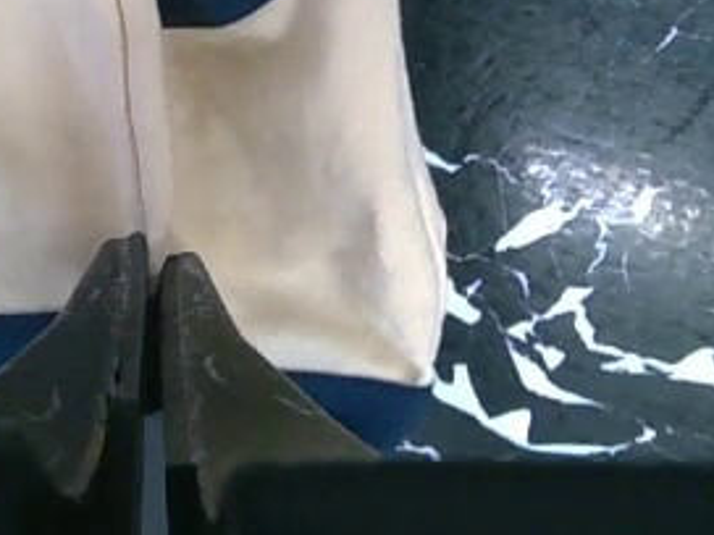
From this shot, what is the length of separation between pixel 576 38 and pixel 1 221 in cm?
9.2

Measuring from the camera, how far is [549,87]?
163 millimetres

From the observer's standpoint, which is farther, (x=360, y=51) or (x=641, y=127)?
(x=641, y=127)

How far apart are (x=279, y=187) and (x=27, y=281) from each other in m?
0.04

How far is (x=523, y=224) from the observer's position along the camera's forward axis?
0.568ft

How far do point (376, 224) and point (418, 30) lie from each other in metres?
0.03

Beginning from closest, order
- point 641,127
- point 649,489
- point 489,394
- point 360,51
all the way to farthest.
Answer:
point 649,489 < point 360,51 < point 641,127 < point 489,394

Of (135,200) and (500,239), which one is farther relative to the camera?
(500,239)

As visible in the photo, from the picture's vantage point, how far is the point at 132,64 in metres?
0.14

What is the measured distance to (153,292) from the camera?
143 mm

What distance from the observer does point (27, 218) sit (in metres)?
0.15

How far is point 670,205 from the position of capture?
0.561 feet

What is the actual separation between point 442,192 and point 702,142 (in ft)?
0.13

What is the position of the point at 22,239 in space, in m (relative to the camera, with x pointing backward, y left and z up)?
(-0.153, 0.051, 0.004)

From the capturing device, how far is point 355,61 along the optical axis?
0.14 m

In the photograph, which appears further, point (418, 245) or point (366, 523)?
point (418, 245)

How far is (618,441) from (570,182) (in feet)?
0.16

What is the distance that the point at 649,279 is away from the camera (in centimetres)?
17.7

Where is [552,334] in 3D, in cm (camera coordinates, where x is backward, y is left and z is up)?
(-18.2, -3.2, -1.1)

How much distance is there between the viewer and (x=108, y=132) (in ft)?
0.48

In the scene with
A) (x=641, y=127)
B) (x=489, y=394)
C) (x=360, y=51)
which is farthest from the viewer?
(x=489, y=394)

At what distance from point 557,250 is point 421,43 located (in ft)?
0.14

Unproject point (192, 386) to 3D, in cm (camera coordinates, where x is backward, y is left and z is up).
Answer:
(-9.4, 1.5, -1.1)
